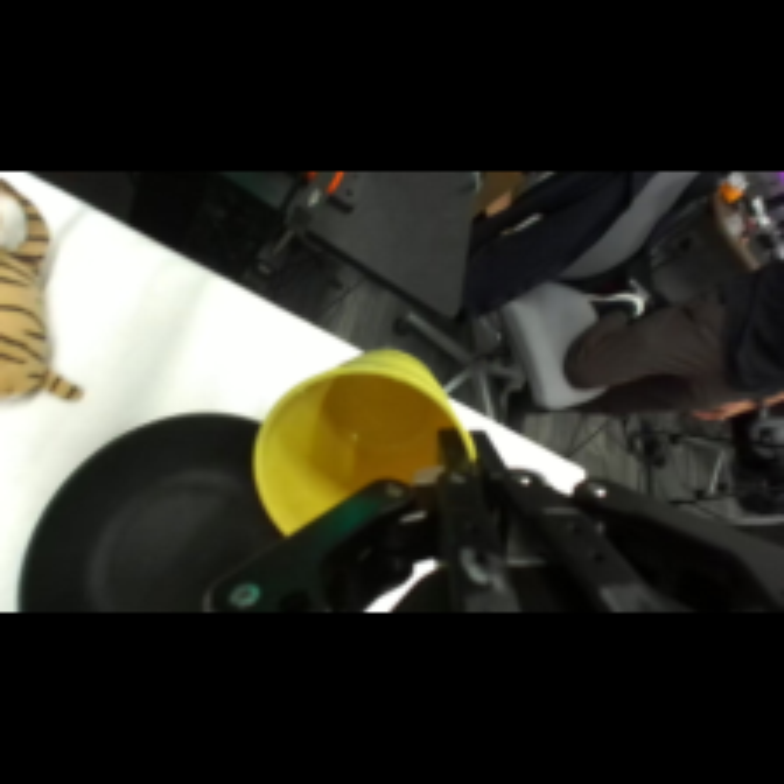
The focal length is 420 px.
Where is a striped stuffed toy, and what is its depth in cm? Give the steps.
Position in the image: (22, 229)
Endpoints: (40, 215), (40, 390)
Size in pixels = 390 − 215 = 175 px
True size ≈ 11.0 cm
Distance from the camera = focal length × true size ÷ size in pixels = 420 × 11.0 ÷ 175 = 26.4 cm
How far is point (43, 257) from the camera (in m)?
0.259
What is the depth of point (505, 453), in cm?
49.3
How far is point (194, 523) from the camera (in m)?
0.285
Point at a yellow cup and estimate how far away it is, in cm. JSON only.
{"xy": [379, 414], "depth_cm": 21.0}
